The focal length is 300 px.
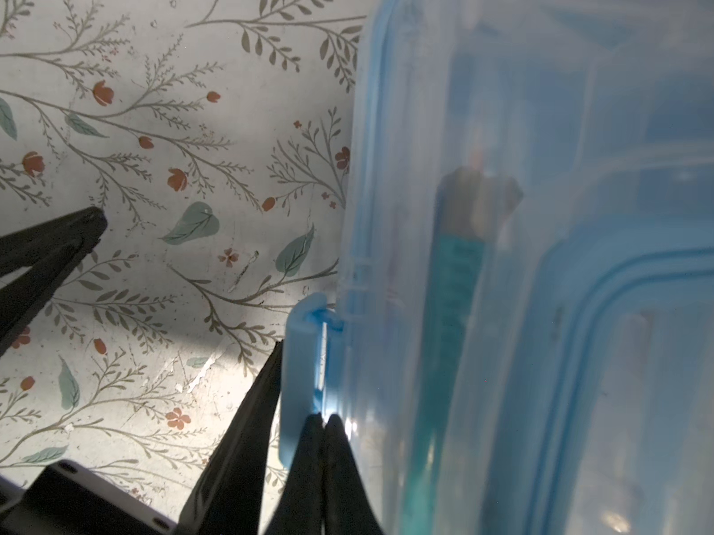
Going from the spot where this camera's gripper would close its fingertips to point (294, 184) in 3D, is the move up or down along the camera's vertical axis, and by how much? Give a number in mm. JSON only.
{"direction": "up", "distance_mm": 93}

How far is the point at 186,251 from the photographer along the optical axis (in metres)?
0.17

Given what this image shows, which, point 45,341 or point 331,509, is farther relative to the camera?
point 45,341

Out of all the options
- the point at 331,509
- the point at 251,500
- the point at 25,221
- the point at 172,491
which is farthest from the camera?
the point at 172,491

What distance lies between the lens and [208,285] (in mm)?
170

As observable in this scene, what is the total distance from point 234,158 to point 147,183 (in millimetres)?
50

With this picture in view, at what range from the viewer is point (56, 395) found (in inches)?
6.50

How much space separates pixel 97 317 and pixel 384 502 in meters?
0.19

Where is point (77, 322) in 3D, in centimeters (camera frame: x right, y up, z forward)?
(-16.5, -3.1, 16.1)

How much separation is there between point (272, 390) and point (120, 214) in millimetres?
134

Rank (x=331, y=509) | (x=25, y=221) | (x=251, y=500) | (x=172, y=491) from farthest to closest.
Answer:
(x=172, y=491)
(x=25, y=221)
(x=251, y=500)
(x=331, y=509)

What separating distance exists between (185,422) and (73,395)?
0.07m

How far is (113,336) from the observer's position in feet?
0.54

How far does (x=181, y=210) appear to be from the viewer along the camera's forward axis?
0.528ft

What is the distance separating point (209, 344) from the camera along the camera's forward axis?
0.17m

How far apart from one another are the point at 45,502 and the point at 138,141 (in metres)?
0.15

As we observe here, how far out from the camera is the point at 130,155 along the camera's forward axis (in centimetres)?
15.3

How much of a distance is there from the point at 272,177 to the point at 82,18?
123mm

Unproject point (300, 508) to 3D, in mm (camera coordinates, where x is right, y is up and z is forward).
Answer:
(-12, -45, 60)

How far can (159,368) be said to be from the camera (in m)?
0.17

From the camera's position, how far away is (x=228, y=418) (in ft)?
0.60

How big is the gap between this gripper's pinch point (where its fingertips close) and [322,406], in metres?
0.01

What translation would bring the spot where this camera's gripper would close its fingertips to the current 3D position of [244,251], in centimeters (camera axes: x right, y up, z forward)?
(-5.5, 5.7, 7.5)

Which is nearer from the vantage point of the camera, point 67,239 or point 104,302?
point 67,239

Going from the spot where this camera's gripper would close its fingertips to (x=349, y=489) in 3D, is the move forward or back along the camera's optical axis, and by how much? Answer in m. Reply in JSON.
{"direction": "back", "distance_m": 0.028}

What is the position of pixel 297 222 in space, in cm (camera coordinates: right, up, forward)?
(-3.5, 2.5, 17.2)

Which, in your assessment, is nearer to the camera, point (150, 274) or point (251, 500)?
point (251, 500)
